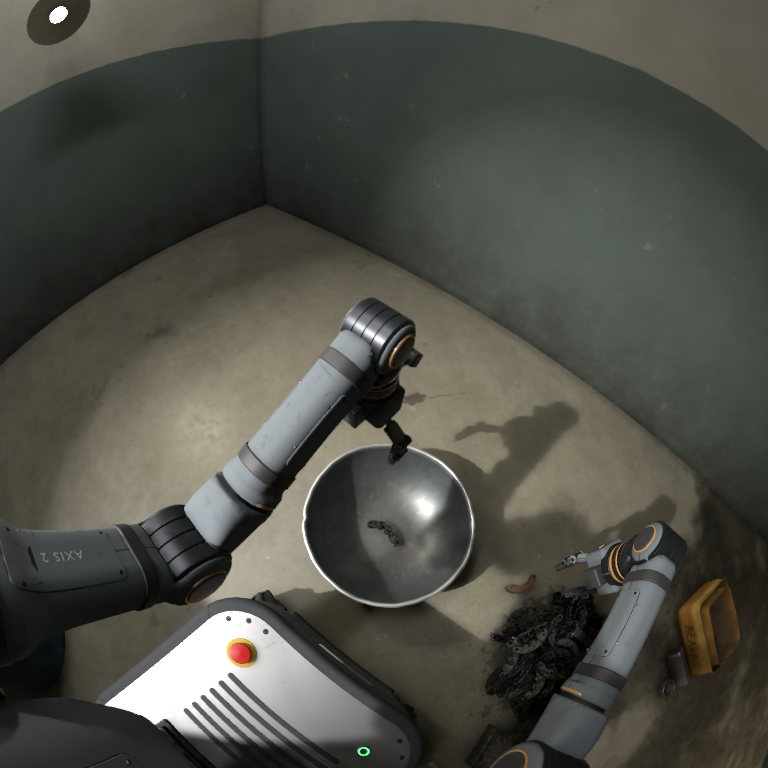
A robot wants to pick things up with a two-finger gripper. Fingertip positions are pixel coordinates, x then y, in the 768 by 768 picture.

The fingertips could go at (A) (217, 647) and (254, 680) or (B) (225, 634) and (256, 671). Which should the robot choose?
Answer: B

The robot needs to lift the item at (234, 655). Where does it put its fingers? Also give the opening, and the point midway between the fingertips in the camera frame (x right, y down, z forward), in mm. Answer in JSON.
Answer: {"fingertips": [[231, 636], [250, 670]], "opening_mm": 58, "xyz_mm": [-205, 385, 337]}

